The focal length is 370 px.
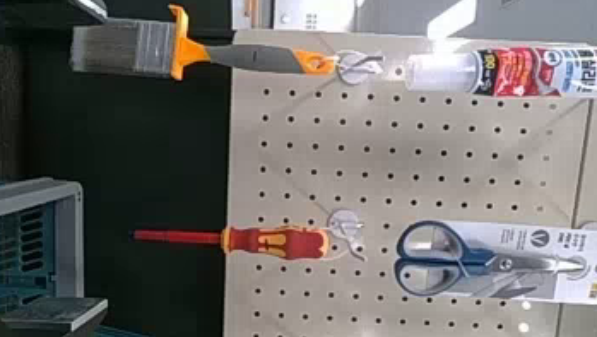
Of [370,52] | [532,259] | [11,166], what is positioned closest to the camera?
[532,259]

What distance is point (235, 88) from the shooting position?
1.347ft

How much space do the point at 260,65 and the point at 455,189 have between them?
0.260 m

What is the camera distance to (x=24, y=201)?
247 mm

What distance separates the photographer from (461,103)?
414mm

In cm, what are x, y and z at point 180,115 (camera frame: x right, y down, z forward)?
(-13.8, -6.2, 42.9)

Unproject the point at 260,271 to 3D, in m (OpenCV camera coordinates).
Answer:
(-0.044, 0.121, 0.437)

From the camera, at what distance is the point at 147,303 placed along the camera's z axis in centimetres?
45.3

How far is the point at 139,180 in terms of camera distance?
0.434 m

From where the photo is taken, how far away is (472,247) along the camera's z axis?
34.9 cm

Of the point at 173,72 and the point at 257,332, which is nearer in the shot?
the point at 173,72

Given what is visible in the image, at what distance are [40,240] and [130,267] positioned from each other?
14.9cm

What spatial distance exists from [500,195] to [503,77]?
165mm

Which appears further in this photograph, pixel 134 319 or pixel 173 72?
pixel 134 319

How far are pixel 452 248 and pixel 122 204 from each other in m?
0.365

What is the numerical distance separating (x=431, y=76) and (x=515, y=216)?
0.222 meters

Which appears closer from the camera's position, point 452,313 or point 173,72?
point 173,72

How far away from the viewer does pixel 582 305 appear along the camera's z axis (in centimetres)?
44.4

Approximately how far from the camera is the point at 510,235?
347mm

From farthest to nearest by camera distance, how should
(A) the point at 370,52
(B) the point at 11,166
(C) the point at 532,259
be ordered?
(B) the point at 11,166, (A) the point at 370,52, (C) the point at 532,259

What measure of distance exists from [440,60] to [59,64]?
417mm

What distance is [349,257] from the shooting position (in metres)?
0.435

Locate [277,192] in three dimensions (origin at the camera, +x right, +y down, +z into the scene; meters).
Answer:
(-0.024, 0.027, 0.426)
